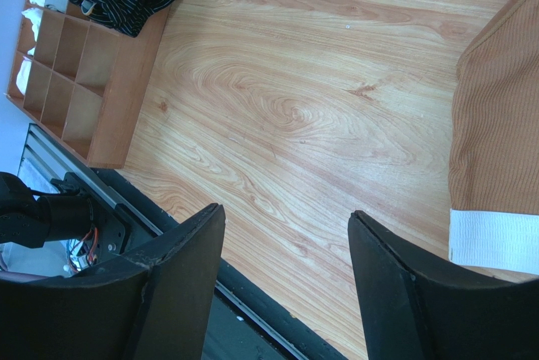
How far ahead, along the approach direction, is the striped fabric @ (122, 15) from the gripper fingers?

about 29.3cm

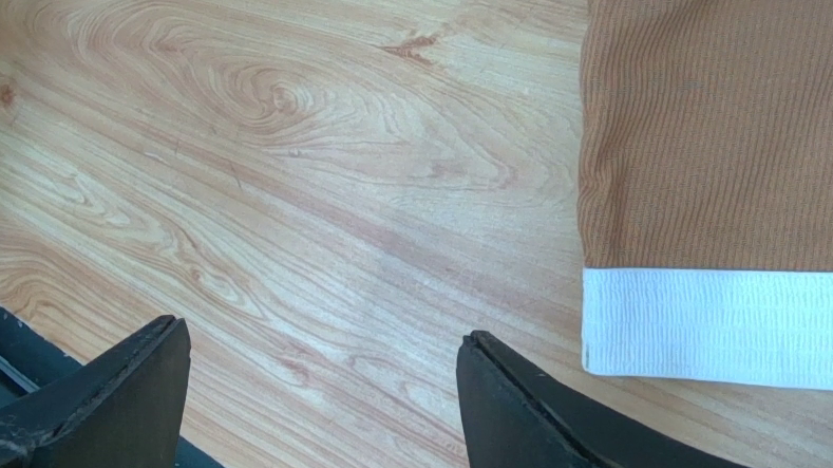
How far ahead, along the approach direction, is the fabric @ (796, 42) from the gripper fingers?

about 10.2cm

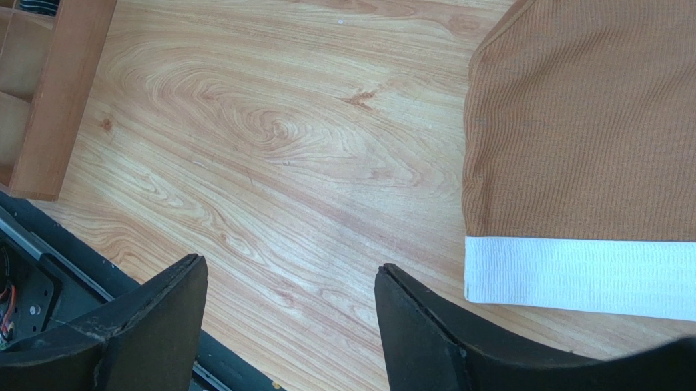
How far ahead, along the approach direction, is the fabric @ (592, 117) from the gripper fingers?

about 9.4cm

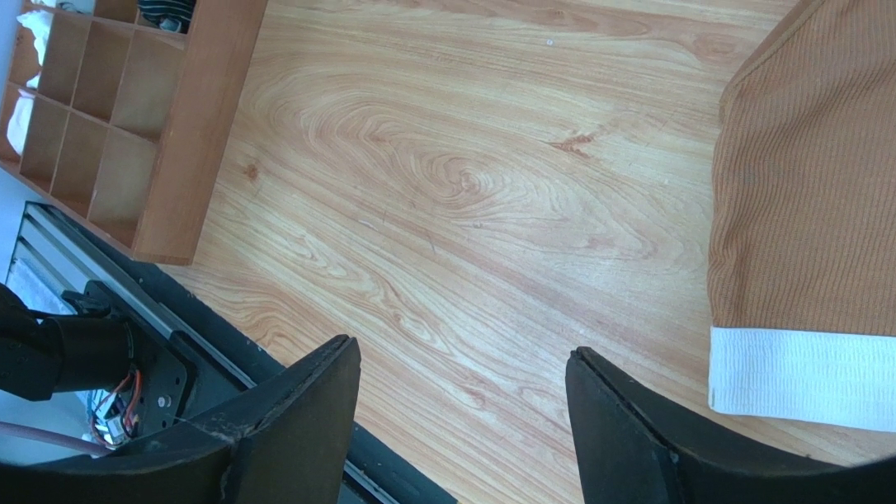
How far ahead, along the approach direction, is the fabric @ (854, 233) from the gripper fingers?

about 6.5cm

